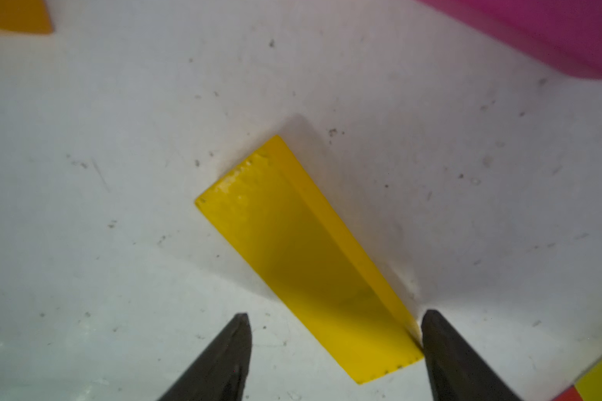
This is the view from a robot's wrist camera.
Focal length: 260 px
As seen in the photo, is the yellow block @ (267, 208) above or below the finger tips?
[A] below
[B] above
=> B
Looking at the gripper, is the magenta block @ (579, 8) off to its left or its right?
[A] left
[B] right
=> B
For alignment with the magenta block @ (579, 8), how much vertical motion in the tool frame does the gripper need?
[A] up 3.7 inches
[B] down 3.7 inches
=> A
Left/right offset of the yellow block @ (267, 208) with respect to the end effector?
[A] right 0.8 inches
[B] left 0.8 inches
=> B
